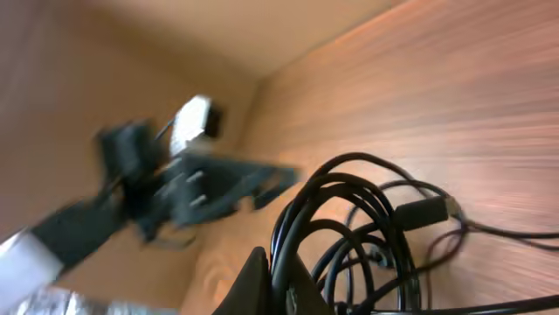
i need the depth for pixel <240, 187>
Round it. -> Approximately 24 cm.
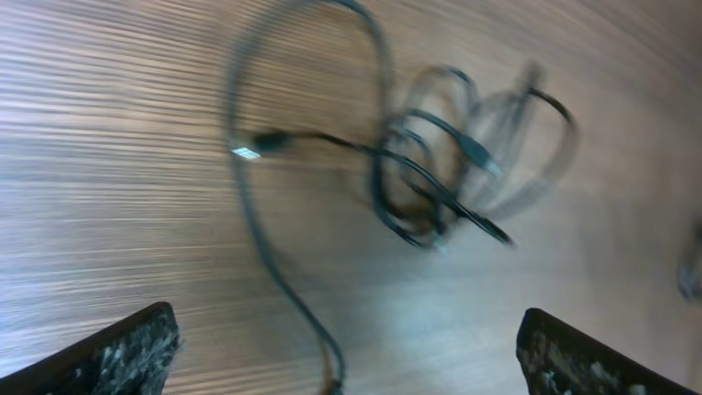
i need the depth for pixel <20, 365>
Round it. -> Approximately 16 cm.
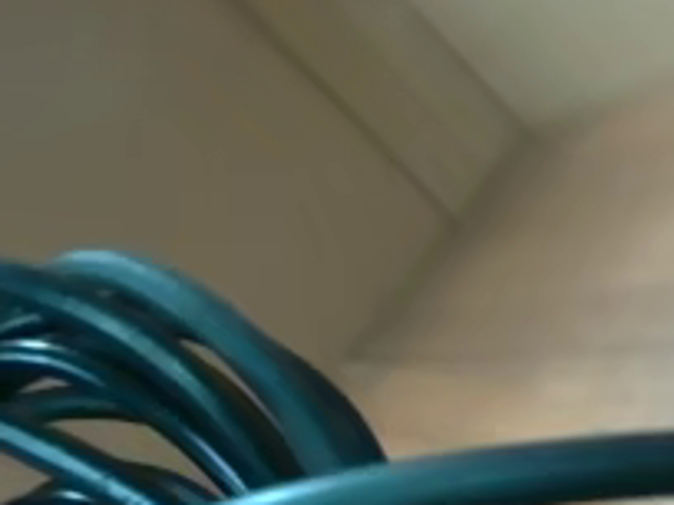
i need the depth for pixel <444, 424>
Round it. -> Approximately 68 cm.
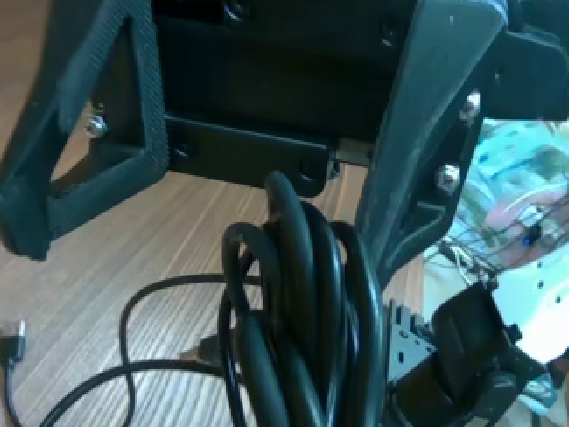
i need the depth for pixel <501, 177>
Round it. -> Approximately 264 cm.
